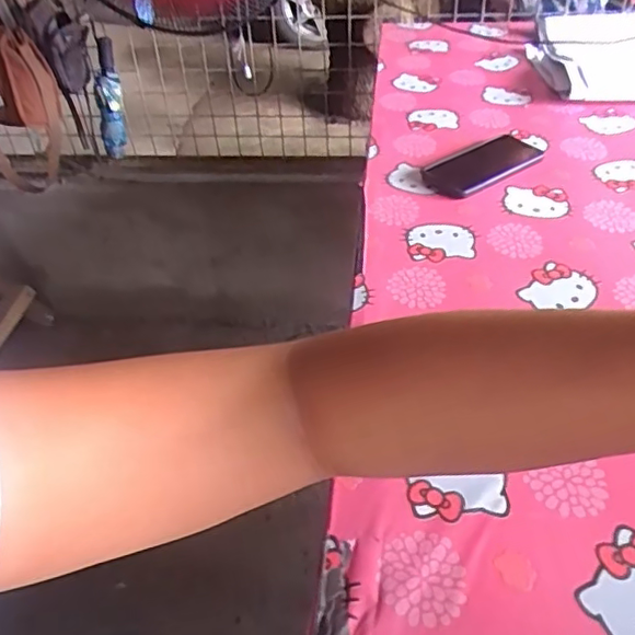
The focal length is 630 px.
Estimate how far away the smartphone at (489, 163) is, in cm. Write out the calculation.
Edge pixels: (428, 188), (528, 143)
Physical size across the line of sight ≈ 14.8 cm
Apparent size = √((528 − 428)² + (188 − 143)²) = 110 px
Distance = focal length × physical size / apparent size = 630 × 14.8 / 110 = 84.8 cm
